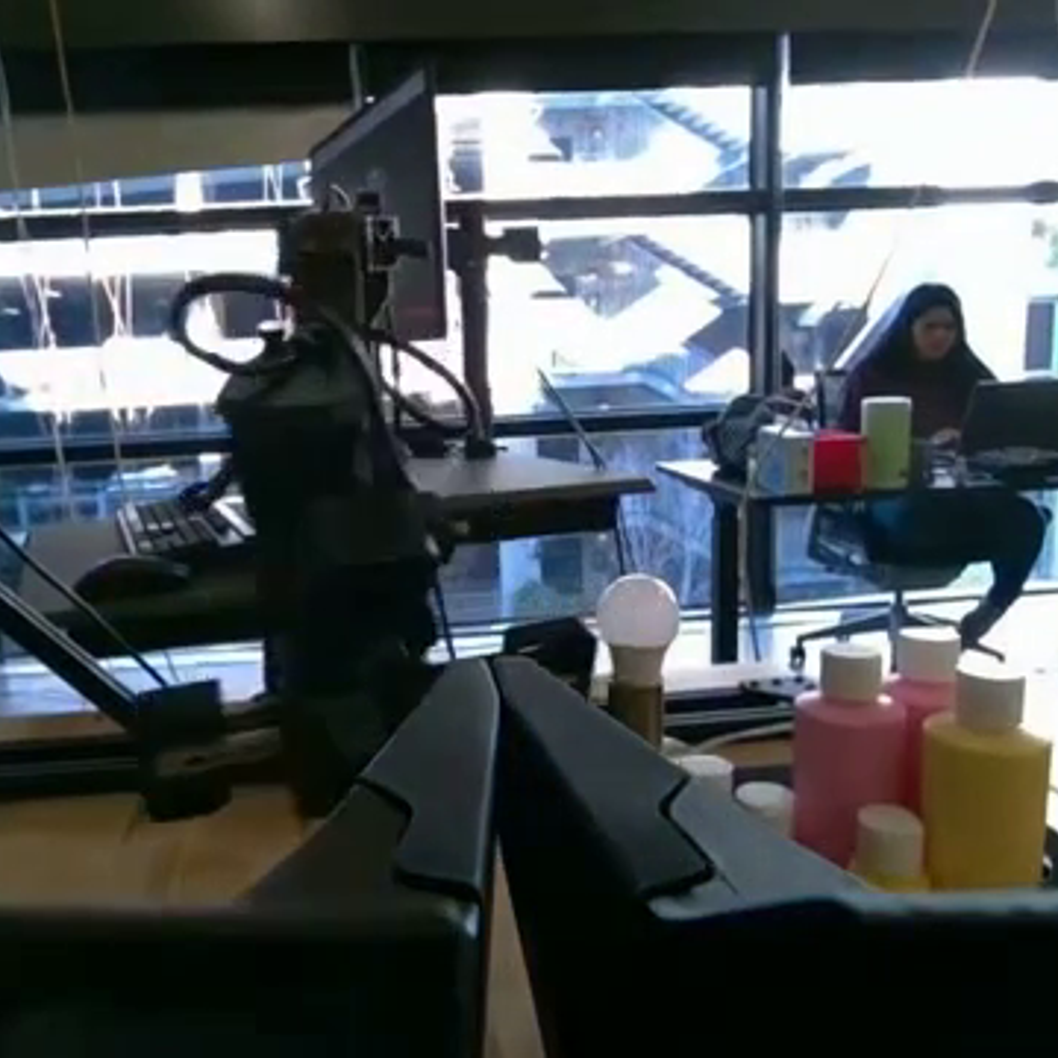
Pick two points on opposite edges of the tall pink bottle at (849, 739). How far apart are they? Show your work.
True span ≈ 9.9 cm
Edges: (849, 645), (849, 859)
Span in pixels = 859 − 645 = 214 px
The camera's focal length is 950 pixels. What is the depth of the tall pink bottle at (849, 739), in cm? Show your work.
Depth = focal length × true span / span in pixels = 950 × 9.9 / 214 = 43.9 cm
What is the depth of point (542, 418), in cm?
364.0
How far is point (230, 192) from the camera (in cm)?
342.1
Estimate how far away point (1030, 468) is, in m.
2.38
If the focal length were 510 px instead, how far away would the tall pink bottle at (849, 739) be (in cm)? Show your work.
Depth = focal length × true span / span in pixels = 510 × 9.9 / 214 = 23.6 cm
